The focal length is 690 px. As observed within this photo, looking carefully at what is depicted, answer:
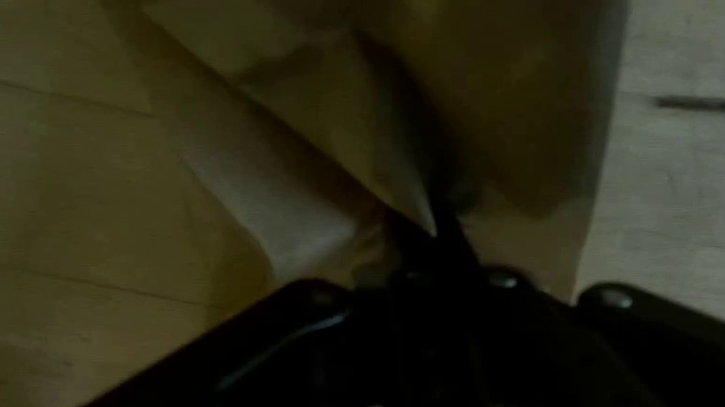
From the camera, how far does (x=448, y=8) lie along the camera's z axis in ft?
0.474

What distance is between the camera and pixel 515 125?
0.156m

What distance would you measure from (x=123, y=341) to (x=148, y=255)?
27mm

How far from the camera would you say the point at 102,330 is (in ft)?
0.570

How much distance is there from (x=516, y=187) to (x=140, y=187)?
0.288 feet

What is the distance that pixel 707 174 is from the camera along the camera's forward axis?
178mm

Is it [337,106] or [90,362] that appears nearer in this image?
[337,106]

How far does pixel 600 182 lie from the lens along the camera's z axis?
17.2cm

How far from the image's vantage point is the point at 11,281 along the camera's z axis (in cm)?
16.4

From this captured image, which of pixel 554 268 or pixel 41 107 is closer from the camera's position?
pixel 41 107

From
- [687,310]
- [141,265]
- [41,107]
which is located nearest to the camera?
[687,310]

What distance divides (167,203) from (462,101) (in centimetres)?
7.2

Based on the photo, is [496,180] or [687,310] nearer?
[687,310]

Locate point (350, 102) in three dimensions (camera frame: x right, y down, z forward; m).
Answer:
(-0.003, -0.022, 0.151)

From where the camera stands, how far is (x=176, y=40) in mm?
145

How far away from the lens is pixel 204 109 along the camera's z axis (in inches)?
6.02

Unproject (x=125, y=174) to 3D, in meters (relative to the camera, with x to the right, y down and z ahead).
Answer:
(-0.055, -0.007, 0.157)

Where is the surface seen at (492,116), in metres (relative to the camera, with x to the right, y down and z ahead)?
(0.028, -0.019, 0.155)

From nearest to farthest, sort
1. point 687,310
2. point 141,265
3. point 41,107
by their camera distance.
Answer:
point 687,310
point 41,107
point 141,265

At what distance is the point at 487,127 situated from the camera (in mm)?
156

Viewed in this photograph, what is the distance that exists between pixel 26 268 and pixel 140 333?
3.3 cm

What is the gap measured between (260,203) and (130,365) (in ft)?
0.192
